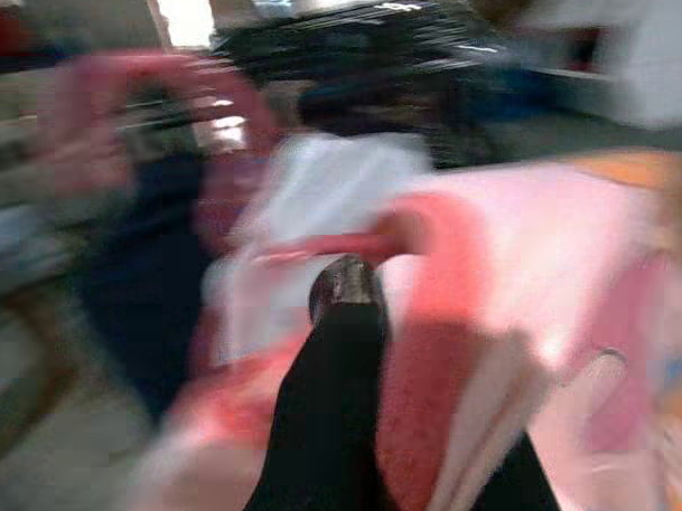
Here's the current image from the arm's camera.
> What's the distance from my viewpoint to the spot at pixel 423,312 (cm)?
6 cm
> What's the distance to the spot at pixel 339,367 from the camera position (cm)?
7 cm
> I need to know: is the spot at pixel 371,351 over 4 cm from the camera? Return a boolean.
True
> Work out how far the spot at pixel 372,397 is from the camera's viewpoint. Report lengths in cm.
6 cm
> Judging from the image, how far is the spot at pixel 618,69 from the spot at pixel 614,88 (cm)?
4 cm
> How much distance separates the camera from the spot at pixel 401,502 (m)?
0.06 m
